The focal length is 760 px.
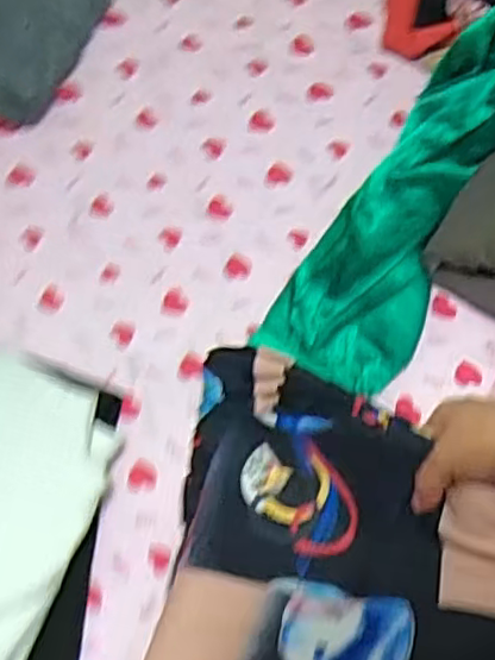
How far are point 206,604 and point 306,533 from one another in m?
0.090

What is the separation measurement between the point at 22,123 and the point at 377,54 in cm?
34.3

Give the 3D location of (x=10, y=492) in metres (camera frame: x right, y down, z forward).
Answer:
(-0.175, 0.120, 0.546)

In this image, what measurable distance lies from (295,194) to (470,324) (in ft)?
0.624

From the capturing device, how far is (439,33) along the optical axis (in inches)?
28.33

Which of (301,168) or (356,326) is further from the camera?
(301,168)

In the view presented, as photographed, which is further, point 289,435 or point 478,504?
point 289,435

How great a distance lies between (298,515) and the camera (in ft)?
1.774

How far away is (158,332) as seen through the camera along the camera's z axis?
633 millimetres

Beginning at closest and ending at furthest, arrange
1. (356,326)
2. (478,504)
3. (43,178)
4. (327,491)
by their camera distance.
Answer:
(478,504)
(327,491)
(356,326)
(43,178)

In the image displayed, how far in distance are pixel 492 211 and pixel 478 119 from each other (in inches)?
3.10

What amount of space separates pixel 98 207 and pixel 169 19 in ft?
0.713

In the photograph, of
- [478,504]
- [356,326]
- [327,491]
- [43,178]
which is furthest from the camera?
[43,178]

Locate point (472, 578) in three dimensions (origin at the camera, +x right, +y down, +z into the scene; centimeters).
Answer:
(15.3, 16.8, 50.6)

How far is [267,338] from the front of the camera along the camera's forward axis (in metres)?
0.625

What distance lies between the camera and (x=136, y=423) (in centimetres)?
60.0

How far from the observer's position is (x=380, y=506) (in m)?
0.530

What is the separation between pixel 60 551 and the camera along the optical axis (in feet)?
1.748

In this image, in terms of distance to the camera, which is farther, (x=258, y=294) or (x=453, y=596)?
(x=258, y=294)

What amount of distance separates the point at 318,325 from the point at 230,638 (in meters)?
0.255

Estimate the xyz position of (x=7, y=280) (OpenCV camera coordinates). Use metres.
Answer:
(-0.203, -0.042, 0.642)

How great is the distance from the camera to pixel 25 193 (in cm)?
67.2

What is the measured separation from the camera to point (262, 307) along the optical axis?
642 mm
